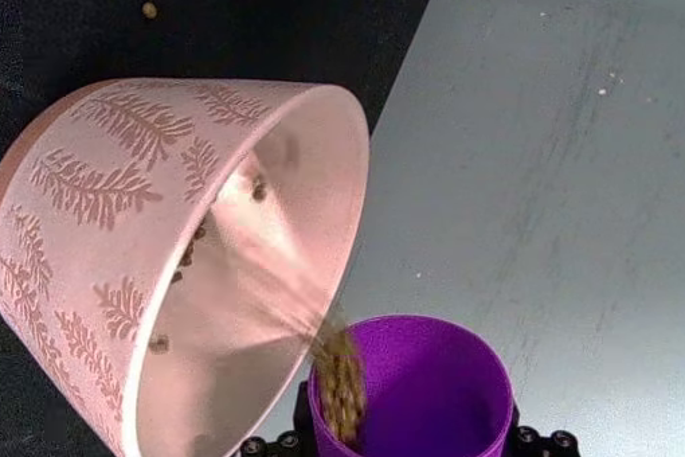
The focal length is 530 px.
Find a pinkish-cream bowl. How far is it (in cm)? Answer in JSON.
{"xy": [98, 218], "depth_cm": 12.8}
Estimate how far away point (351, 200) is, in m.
0.22
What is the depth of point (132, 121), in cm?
14.3
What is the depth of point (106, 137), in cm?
14.1
